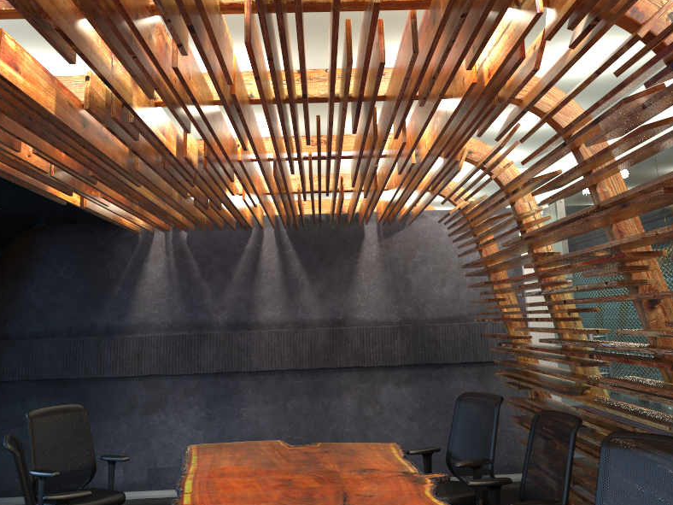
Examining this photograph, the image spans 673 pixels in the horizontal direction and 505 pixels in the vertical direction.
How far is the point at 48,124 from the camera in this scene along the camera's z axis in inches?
163

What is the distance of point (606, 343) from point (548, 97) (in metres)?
1.50

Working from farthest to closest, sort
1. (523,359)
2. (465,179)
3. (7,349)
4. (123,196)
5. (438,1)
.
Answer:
(7,349) → (523,359) → (123,196) → (465,179) → (438,1)

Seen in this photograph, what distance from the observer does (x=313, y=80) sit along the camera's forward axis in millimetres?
4302

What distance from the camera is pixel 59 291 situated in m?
9.09

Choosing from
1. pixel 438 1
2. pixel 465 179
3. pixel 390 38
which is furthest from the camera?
pixel 465 179

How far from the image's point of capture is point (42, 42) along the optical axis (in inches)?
177

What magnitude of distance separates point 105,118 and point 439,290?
584 centimetres

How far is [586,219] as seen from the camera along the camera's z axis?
411cm

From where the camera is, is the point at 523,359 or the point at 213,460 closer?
the point at 213,460

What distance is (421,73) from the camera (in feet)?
11.1

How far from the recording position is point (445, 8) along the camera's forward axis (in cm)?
264

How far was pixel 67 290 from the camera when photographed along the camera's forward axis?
9094 millimetres

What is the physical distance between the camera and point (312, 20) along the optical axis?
429 cm

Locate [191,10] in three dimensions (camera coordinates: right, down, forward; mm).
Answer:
(-537, -884, 2665)

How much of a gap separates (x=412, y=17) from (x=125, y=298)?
6.82 metres

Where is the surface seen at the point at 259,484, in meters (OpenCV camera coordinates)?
(-0.50, 1.48, 5.20)

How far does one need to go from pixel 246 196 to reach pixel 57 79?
3148 millimetres

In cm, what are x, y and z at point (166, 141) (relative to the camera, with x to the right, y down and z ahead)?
(-106, -69, 465)

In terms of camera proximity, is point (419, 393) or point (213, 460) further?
point (419, 393)

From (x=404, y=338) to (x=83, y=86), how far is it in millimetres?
5677

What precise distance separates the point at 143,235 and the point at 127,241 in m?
0.20

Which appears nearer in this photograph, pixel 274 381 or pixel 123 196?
pixel 123 196
